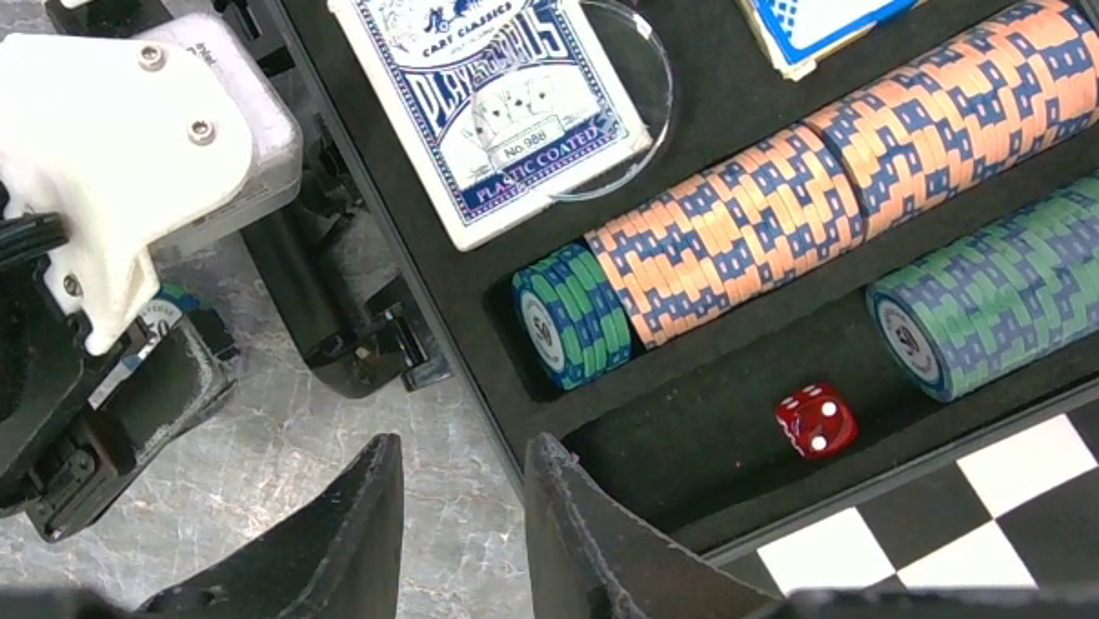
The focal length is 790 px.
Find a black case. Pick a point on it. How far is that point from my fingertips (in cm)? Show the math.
Where the fingertips would meet: pixel (462, 448), depth ~ 15.0 cm
Black case: pixel (670, 430), depth ~ 25.8 cm
Ahead = object depth - fingertip depth = 25.8 - 15.0 = 10.8 cm
Right of the fingertips ~ 6.7 cm
Down from the fingertips ~ 0.7 cm
Straight-line distance = sqrt(ahead**2 + right**2 + down**2) = sqrt(10.8**2 + 6.7**2 + 0.7**2) = 12.7 cm
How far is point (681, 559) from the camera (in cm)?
8.8
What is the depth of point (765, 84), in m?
0.228
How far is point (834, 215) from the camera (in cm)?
21.1
